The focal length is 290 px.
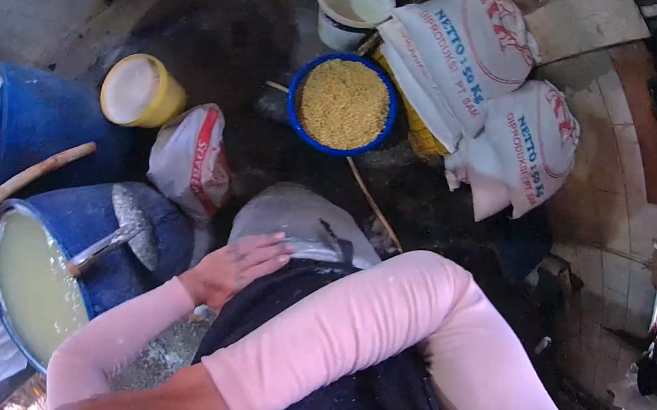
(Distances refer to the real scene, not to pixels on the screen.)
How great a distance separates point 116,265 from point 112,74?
790 mm

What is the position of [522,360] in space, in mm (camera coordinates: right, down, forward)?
(167, 124, 176)

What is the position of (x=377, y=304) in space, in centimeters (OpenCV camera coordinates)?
(3.6, 7.2, 19.9)

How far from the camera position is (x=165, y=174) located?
999 mm

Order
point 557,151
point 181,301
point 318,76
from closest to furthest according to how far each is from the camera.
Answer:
point 181,301, point 557,151, point 318,76

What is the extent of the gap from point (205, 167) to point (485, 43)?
1.09 metres

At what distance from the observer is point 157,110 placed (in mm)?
970

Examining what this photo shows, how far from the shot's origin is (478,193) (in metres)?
1.17

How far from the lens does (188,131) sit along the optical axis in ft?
3.46

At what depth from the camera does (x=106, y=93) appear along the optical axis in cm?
83.4

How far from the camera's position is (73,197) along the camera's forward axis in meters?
0.61

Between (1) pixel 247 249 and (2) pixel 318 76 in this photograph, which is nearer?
(1) pixel 247 249

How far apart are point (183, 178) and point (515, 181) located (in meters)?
1.31

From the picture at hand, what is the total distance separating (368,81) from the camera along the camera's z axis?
1.19 meters

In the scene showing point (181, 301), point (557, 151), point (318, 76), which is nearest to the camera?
point (181, 301)

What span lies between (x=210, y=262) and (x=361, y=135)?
3.081 ft

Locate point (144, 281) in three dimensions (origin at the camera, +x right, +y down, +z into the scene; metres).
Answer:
(-0.597, 0.236, 0.773)

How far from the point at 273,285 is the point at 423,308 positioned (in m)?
0.20

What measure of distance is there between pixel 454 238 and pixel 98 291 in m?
1.60

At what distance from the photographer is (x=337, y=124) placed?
3.909ft

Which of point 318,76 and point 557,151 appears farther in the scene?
point 318,76

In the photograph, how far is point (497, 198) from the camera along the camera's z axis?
1.10m

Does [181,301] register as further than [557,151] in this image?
No
